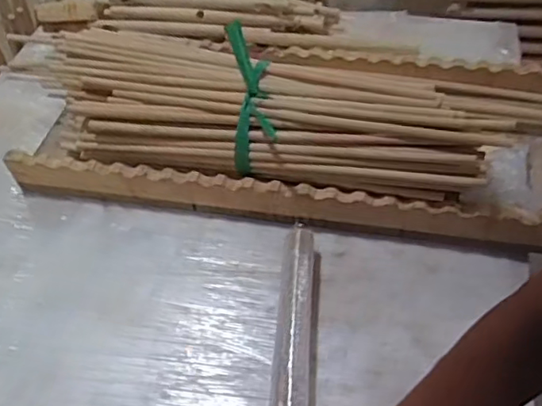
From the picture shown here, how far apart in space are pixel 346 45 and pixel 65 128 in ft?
1.692

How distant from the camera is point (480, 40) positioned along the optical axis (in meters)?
1.248

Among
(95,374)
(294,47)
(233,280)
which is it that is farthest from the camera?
(294,47)

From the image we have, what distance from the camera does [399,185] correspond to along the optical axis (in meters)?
0.819

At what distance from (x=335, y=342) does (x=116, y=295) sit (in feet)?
1.032

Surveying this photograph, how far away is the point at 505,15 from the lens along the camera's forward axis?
191.2 cm

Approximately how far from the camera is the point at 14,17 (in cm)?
140.2

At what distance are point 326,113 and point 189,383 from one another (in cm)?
40.5

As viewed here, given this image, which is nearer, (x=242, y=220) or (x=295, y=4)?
(x=242, y=220)

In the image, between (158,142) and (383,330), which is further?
(158,142)

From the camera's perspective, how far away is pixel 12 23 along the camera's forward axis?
1.419 metres

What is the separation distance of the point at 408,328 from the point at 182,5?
72.0 cm

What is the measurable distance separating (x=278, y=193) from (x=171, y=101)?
215mm

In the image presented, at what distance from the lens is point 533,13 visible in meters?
1.902

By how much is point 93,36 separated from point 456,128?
60.6 cm

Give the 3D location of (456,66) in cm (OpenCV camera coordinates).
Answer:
(31.5, -23.2, 99.8)

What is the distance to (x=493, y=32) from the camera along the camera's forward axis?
1.257 metres

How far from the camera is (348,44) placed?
43.39 inches

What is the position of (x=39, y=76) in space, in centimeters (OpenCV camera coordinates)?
(-45.2, -24.8, 118.7)

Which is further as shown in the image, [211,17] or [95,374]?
[211,17]

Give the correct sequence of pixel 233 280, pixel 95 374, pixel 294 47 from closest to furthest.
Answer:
pixel 95 374 → pixel 233 280 → pixel 294 47

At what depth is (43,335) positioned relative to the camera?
2.660 feet

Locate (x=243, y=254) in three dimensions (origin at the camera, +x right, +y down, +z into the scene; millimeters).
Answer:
(-40, 76, 876)
